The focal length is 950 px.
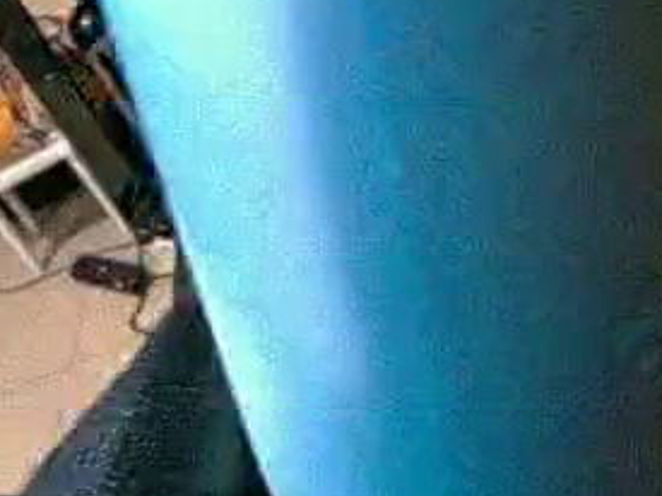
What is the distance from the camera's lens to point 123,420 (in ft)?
0.25

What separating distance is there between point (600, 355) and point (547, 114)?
1.6 cm

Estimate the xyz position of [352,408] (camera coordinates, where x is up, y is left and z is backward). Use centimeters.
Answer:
(-1.0, -0.2, -6.1)

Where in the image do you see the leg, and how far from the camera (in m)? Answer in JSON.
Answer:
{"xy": [516, 131], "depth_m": 0.047}

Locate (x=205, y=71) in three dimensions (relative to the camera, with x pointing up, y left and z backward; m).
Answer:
(0.010, 0.007, -0.052)

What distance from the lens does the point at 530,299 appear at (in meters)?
0.05

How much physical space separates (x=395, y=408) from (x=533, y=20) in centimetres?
2.6

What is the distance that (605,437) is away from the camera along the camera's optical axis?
0.190 ft

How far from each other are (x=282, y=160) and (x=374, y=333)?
1.2 centimetres

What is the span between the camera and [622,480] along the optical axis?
6.0 cm

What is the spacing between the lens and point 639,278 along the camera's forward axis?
0.171 feet

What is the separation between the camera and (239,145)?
5.4cm

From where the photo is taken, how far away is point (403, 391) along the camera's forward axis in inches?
2.30

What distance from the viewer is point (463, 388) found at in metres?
0.06

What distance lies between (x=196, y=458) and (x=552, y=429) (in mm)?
28
